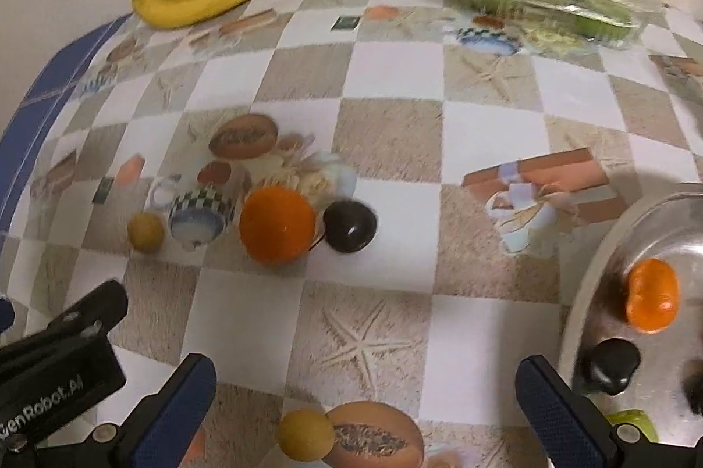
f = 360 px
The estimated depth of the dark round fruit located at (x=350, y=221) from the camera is 0.172 m.
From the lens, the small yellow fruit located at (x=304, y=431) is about 0.140 m away.
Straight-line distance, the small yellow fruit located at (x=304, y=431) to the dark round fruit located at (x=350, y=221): 0.100 m.
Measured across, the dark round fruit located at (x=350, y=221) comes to 0.026 m.
